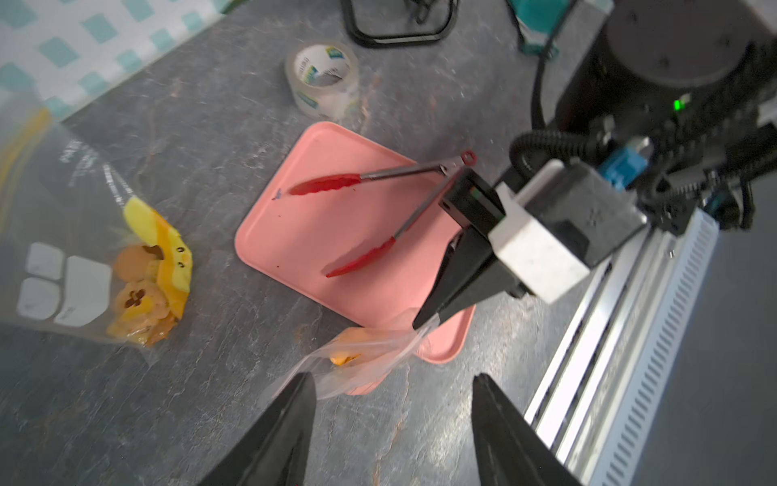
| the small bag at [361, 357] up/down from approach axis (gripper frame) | 0.07 meters down |
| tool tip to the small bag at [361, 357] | 0.11 meters |
